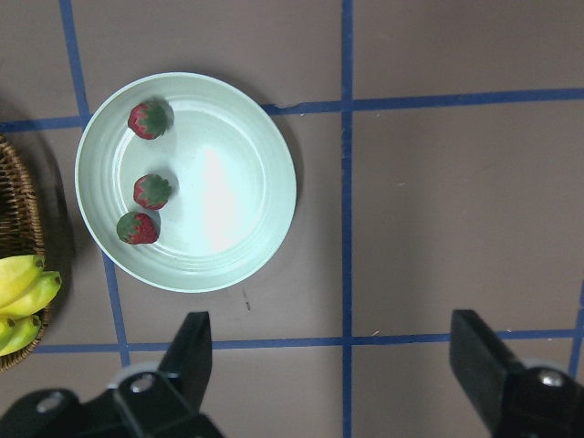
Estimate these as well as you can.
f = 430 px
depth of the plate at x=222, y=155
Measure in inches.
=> 15.3 in
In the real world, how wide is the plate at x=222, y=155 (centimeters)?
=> 19.6 cm
